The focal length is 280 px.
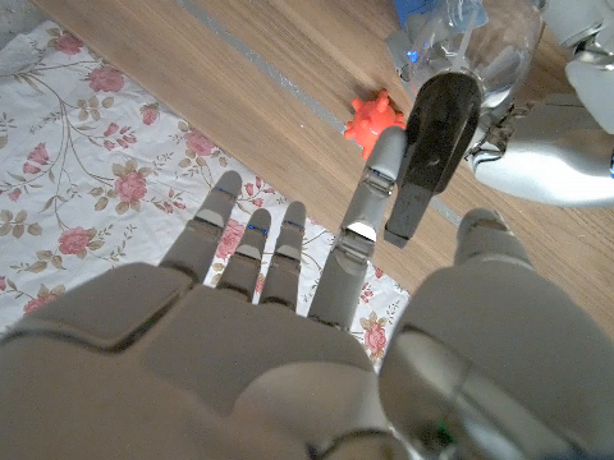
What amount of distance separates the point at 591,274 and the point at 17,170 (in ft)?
2.921

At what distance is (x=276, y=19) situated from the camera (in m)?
0.323

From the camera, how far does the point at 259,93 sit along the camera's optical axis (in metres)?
0.425

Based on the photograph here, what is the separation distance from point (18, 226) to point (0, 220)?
26mm

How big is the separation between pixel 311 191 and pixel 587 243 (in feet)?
1.304

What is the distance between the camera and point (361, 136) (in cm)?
31.8

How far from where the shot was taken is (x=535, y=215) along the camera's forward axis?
0.348m

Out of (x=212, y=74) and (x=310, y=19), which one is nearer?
(x=310, y=19)

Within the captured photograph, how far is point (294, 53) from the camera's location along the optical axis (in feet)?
1.128

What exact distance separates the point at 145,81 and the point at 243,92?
251 millimetres

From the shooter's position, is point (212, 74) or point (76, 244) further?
point (76, 244)

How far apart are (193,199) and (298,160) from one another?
0.234 m

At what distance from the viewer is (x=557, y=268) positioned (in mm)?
394

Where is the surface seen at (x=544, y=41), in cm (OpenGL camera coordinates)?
(18.3, 13.4, -22.6)

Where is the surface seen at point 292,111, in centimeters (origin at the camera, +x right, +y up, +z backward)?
(-2.2, 15.9, -42.0)

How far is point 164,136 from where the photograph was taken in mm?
587

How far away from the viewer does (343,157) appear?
1.439ft

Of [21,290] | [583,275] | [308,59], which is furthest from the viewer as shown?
[21,290]

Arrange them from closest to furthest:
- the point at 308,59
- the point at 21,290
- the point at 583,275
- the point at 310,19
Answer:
the point at 310,19
the point at 308,59
the point at 583,275
the point at 21,290

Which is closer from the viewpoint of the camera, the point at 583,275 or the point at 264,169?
the point at 583,275

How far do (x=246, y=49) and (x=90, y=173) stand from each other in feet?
1.241

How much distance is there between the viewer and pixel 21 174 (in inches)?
19.33

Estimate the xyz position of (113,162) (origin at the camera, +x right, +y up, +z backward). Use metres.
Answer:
(-0.371, 0.118, -0.545)
